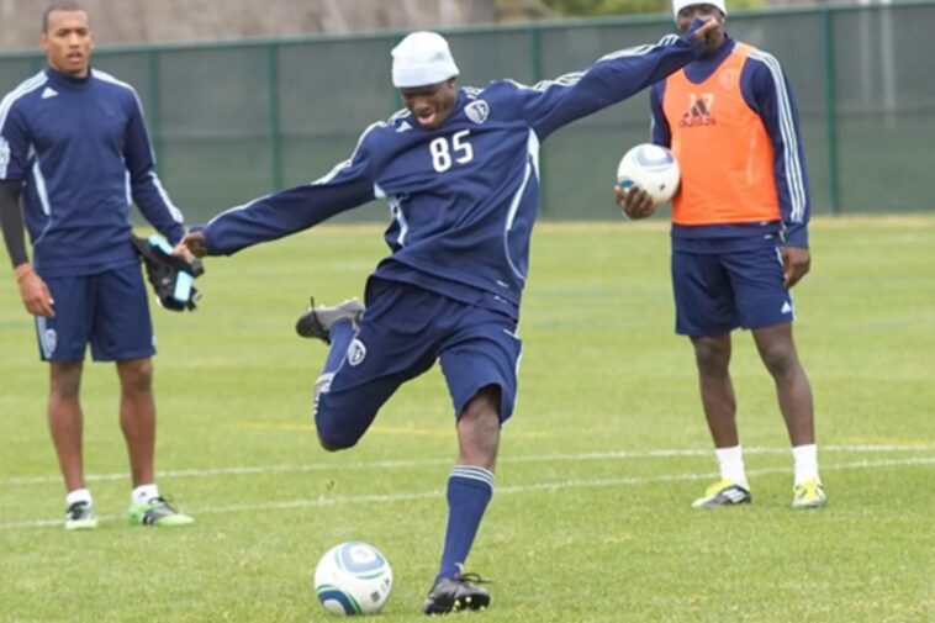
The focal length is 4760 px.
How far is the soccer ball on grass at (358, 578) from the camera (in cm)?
1784.4
